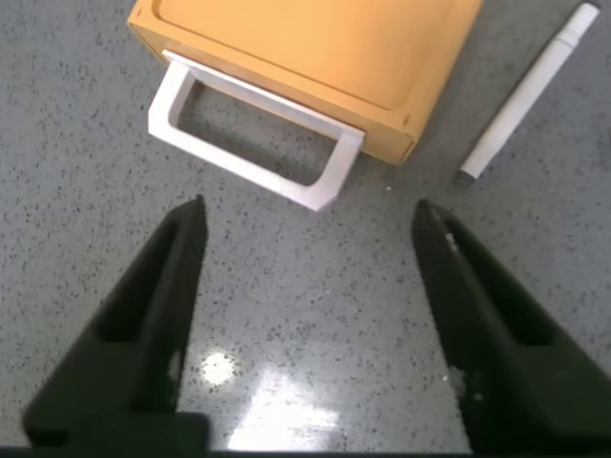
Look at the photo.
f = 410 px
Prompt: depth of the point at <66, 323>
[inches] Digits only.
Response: 12.7

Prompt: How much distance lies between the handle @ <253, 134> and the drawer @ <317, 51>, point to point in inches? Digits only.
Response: 3.7

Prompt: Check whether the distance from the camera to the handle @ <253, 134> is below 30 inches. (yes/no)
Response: yes

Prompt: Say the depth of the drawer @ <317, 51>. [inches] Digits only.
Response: 9.8

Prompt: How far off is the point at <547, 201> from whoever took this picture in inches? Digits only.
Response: 11.9

